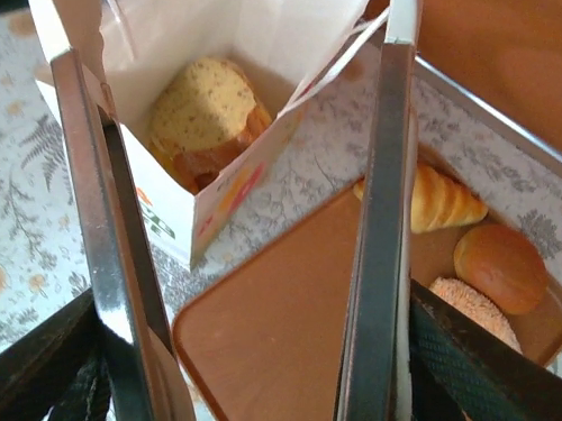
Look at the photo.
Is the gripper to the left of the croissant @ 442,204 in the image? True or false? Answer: True.
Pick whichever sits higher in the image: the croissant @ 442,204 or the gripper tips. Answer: The croissant @ 442,204.
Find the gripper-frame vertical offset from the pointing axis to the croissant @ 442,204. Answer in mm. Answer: Down: 188 millimeters.
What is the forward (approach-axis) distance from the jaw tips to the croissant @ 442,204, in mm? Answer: About 326 millimeters.
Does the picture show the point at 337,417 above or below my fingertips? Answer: Below.
